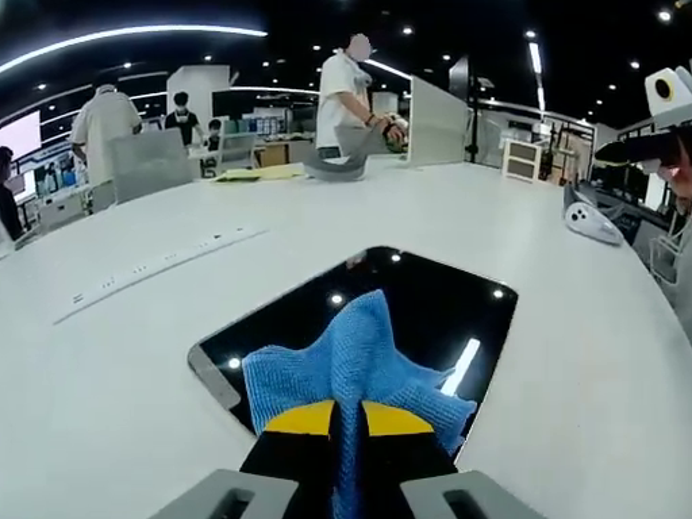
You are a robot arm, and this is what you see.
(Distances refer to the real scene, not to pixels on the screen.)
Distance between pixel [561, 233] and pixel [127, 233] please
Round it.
roughly 78 cm
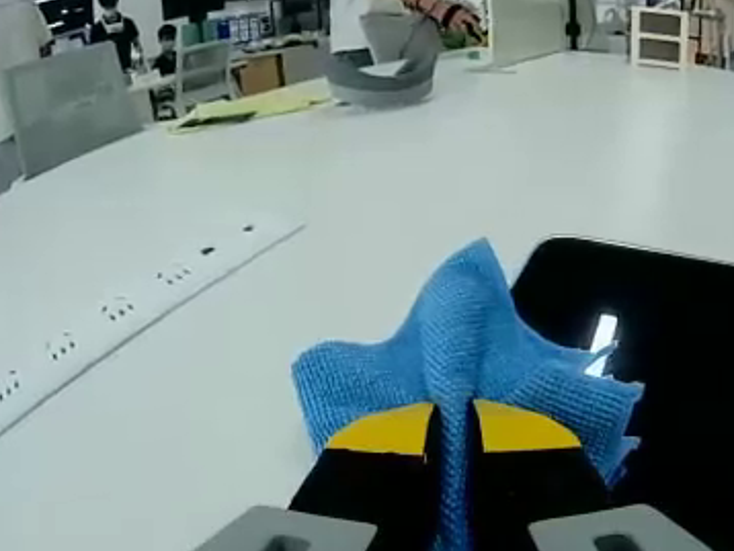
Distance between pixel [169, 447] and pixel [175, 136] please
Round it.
roughly 61 cm
